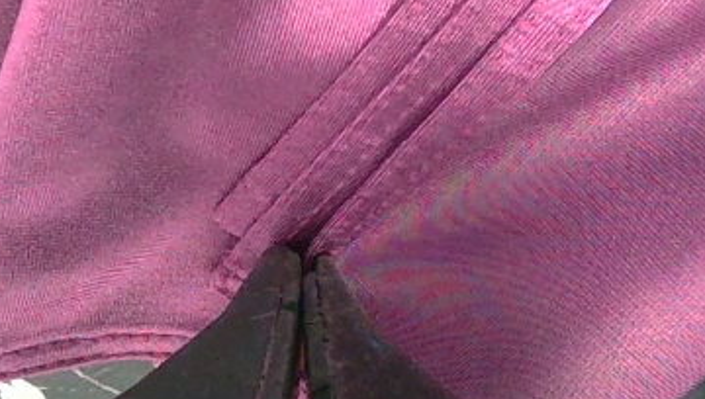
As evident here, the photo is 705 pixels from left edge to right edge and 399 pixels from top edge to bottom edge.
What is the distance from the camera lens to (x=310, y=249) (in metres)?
0.14

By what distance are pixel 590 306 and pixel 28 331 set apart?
9.3 centimetres

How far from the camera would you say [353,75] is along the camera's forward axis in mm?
130

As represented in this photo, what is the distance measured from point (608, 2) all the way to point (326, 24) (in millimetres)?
41

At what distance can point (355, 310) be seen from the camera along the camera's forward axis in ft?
0.37

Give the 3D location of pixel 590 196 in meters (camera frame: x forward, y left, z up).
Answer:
(0.133, -0.037, 0.001)

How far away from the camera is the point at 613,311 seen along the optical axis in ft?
0.44

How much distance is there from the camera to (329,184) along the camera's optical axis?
5.38 inches

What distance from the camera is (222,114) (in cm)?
13.3

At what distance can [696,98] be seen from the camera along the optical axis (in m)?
0.13

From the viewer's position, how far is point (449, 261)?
140 millimetres

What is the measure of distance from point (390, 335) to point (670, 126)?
5.6 centimetres

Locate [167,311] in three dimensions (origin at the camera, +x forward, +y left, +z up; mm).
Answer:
(149, 33, -20)

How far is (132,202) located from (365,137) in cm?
3.9
